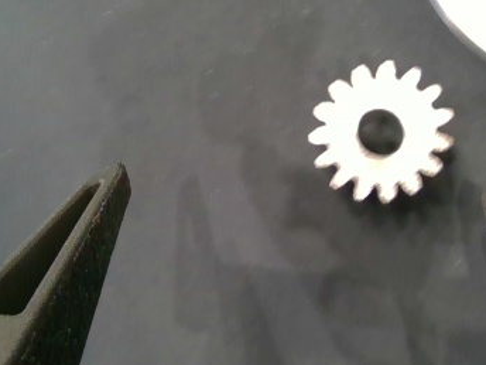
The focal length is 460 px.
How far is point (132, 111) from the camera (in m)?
0.18
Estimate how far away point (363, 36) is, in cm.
16.3
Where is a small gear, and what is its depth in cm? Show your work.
Pixel: (383, 139)
Endpoints: (334, 176), (431, 85)
Size in pixels = sqrt((431 - 334)^2 + (176 - 85)^2) = 133 px
Real size ≈ 4.2 cm
Depth = focal length * real size / size in pixels = 460 * 4.2 / 133 = 14.5 cm
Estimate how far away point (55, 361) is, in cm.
8.2
